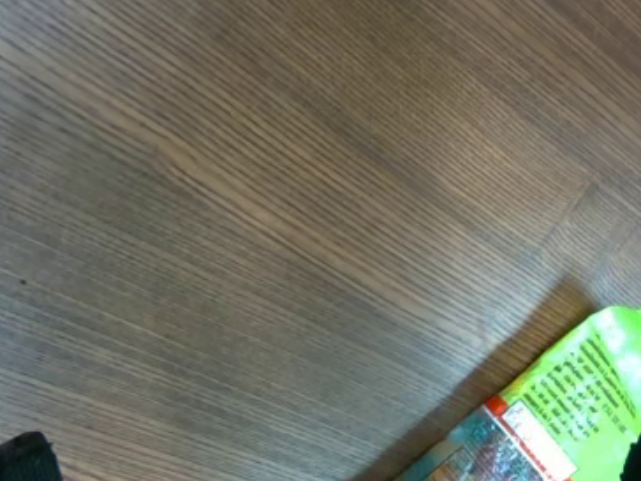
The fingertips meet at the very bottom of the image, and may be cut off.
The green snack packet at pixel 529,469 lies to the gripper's right.
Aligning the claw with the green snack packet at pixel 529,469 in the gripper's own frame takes 0.088m right and 0.137m down.
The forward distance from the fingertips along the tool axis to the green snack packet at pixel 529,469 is 0.130m.
